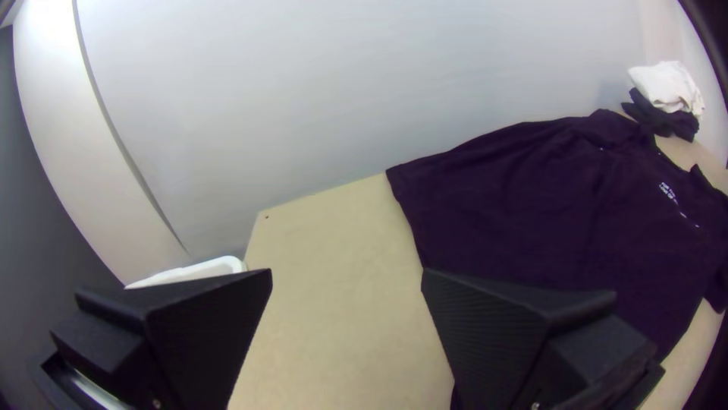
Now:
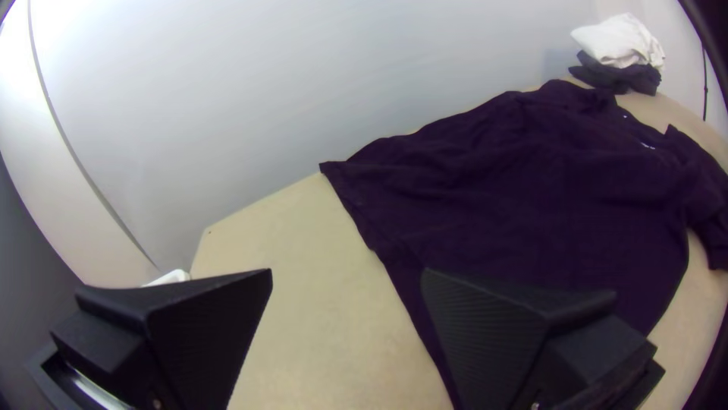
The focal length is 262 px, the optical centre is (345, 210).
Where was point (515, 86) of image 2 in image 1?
[573, 112]
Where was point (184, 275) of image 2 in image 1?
[238, 263]
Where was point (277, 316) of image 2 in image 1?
[386, 327]
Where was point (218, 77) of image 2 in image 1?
[293, 51]
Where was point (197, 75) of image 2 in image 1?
[269, 46]
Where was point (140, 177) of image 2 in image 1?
[182, 148]
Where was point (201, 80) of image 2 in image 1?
[273, 51]
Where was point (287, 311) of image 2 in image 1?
[397, 321]
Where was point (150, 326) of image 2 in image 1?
on the gripper
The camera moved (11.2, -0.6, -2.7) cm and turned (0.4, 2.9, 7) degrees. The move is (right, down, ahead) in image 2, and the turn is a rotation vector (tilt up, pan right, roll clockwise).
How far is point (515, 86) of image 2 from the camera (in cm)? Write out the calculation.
Match in image 1: (573, 112)
Lens distortion: too large to triangulate
Depth by eye: about 56.3 cm
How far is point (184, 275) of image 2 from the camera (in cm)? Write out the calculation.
Match in image 1: (238, 263)
Lens distortion: too large to triangulate
Depth by eye: about 36.7 cm
